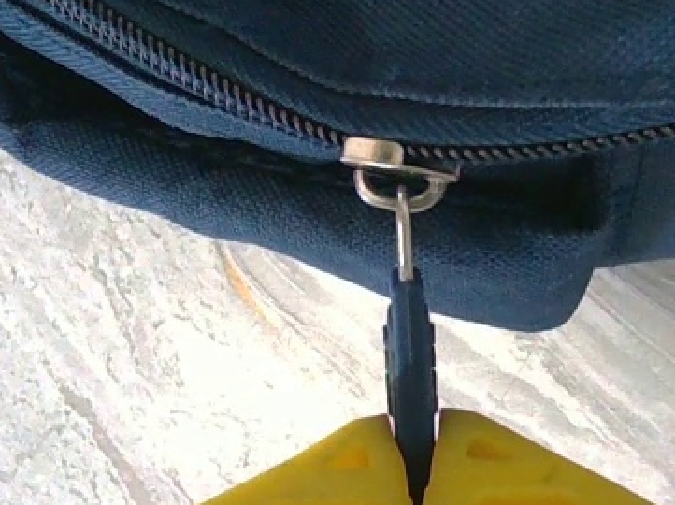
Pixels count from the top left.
Q: Estimate the camera's range to the spot at 172,163. No need to be exact. Answer in a sentence.
A: That's 11 centimetres.
Q: Estimate the camera's range to the spot at 356,57. No need to be exact. Answer in a sentence.
A: That's 9 centimetres.
Q: Estimate the camera's range to the spot at 73,356. No need to be exact. Answer in a sentence.
A: That's 20 centimetres.
Q: Estimate the camera's range to the spot at 640,309. No need to be exact. Answer in a sentence.
A: That's 15 centimetres.
Q: Estimate the camera's range to the spot at 348,159. No need to be exact. Answer in a sentence.
A: That's 8 centimetres.
Q: Estimate the camera's range to the spot at 427,504. No need to be exact. Answer in a sentence.
A: That's 7 centimetres.
